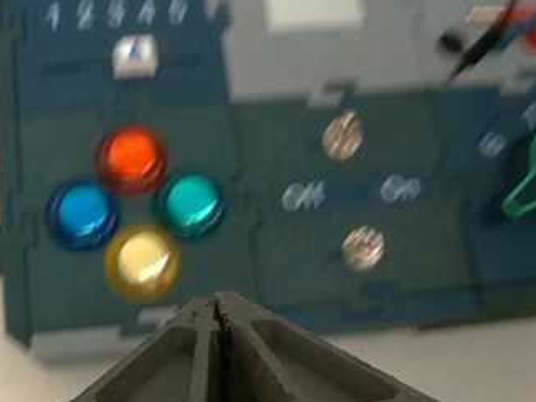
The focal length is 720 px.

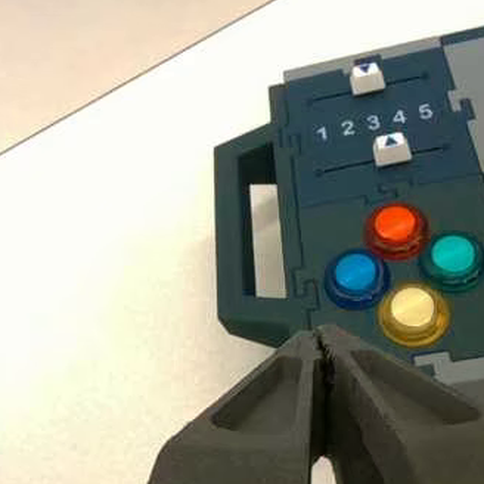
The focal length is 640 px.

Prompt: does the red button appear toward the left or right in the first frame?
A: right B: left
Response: B

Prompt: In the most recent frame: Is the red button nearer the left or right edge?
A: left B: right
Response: B

